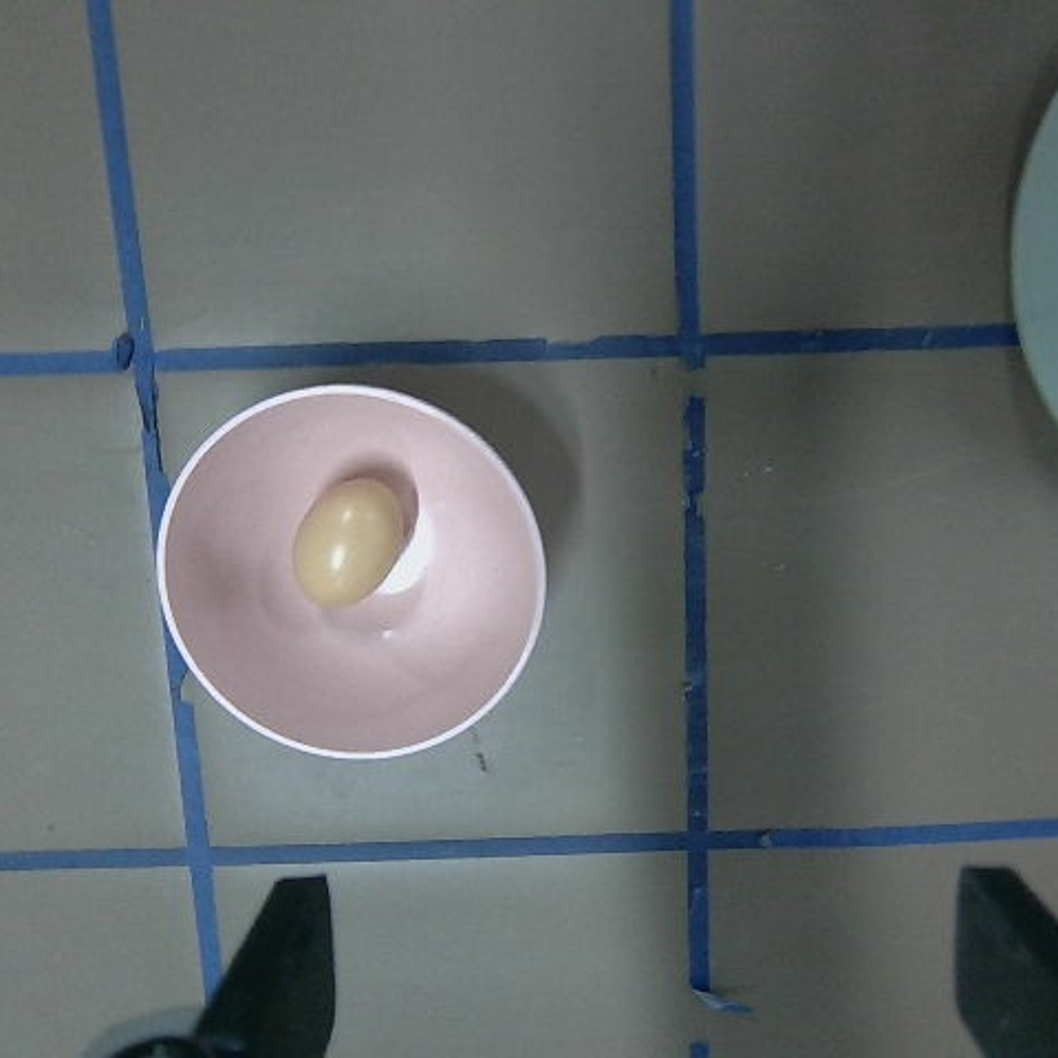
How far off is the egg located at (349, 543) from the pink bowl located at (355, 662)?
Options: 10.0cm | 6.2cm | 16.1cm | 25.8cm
6.2cm
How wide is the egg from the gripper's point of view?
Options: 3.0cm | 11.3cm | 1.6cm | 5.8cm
5.8cm
